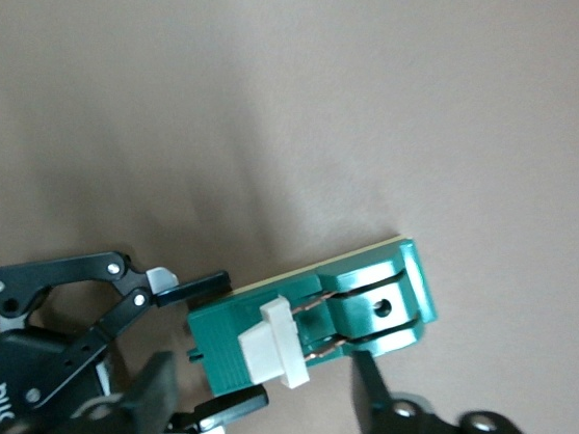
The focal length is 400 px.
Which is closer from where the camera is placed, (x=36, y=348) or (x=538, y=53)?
(x=36, y=348)

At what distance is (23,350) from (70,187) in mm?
90

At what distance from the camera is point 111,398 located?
18.2 centimetres

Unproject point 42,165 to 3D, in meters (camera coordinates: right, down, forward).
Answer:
(-0.137, -0.028, 0.221)

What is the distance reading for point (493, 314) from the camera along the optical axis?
227 millimetres

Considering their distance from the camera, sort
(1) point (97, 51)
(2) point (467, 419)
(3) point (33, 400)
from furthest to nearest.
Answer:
(1) point (97, 51)
(3) point (33, 400)
(2) point (467, 419)

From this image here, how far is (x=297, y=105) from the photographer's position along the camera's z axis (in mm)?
224

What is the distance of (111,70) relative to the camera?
0.222 m

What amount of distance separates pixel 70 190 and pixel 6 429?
14.9cm

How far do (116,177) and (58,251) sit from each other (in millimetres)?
53

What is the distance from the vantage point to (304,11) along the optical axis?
0.224 meters

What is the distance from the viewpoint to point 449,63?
0.226 m

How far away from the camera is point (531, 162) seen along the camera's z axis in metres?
0.227

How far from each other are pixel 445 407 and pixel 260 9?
24.8 cm

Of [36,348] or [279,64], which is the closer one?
[36,348]

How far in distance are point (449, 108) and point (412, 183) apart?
1.85 inches

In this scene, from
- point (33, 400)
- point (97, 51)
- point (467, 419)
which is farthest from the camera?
point (97, 51)

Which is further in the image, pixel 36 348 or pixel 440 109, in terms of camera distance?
pixel 440 109

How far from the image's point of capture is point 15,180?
0.724 ft

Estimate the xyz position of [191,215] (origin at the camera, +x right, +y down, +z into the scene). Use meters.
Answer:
(-0.054, -0.001, 0.223)

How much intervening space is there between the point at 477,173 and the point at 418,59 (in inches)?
2.84

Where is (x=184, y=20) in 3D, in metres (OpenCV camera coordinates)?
(-0.058, -0.109, 0.223)

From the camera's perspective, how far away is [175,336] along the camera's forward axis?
0.222 m
